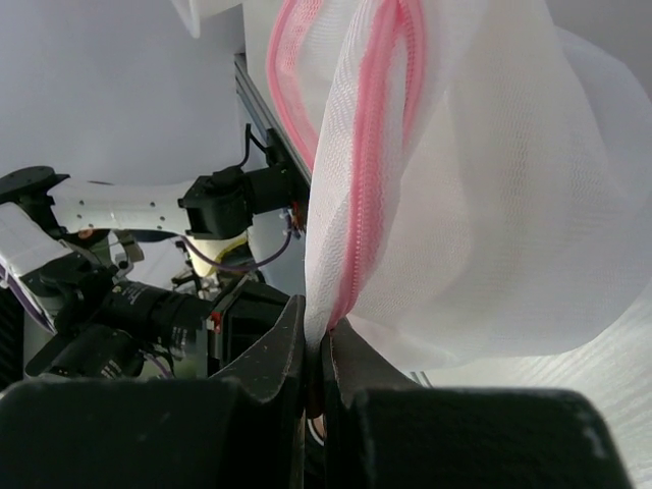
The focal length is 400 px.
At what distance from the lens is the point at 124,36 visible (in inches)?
24.79

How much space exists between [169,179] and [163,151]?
0.074 meters

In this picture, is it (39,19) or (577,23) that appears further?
(39,19)

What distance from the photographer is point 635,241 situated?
14.9 cm

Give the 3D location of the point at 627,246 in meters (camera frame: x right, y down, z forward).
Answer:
(0.114, -0.001, 0.150)

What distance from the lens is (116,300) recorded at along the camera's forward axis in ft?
1.209

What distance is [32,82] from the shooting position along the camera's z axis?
24.61 inches

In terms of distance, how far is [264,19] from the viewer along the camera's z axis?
51.3 centimetres

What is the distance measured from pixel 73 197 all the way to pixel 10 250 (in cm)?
12.6

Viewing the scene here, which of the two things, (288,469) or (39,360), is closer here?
(288,469)

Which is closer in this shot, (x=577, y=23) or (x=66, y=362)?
(x=577, y=23)

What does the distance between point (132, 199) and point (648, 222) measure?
537 millimetres

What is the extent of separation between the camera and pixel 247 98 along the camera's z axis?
724 millimetres

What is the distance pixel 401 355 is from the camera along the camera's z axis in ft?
0.560

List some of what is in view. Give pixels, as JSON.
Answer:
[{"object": "bag", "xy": [458, 204]}]

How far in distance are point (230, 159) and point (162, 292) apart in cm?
58.3

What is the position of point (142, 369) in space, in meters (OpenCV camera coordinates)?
(-0.163, 0.108, 0.352)

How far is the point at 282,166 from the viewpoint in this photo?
0.574 meters
